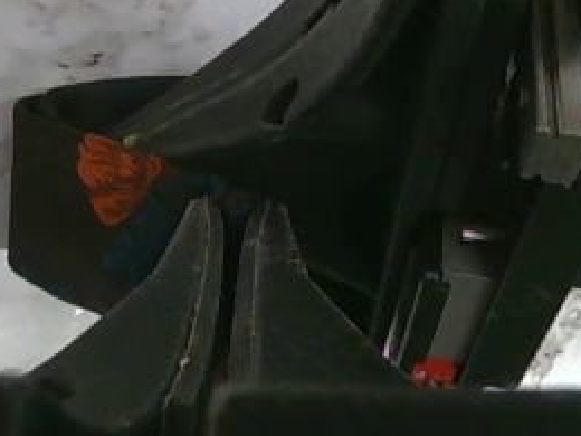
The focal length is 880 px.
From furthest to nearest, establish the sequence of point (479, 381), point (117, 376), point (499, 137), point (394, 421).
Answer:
1. point (479, 381)
2. point (499, 137)
3. point (117, 376)
4. point (394, 421)

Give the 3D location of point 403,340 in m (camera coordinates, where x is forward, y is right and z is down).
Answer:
(0.160, 0.020, 0.021)

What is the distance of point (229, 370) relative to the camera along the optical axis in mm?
84

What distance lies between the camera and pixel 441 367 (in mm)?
163

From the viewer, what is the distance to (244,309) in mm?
99

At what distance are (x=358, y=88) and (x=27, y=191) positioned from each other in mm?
83

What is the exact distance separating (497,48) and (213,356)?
0.184ft

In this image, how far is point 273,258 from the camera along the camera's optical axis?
0.12 metres

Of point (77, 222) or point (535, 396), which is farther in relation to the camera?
point (77, 222)

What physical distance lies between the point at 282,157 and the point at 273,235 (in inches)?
1.06

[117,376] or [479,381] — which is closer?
[117,376]

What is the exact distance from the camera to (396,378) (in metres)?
0.08

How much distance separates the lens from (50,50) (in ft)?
0.65

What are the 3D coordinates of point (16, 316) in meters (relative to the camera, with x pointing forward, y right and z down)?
(0.209, -0.064, 0.023)

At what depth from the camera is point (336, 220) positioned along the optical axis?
0.16 meters

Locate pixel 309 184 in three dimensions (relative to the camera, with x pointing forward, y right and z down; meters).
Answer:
(0.156, 0.003, -0.006)

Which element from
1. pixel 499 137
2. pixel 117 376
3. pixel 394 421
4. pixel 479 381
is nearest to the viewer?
pixel 394 421

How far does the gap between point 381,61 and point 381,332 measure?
0.06 m

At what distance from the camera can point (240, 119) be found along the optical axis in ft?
0.50

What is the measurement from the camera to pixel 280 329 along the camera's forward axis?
93mm

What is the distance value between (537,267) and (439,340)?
31 millimetres

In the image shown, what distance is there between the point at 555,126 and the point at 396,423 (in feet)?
0.24
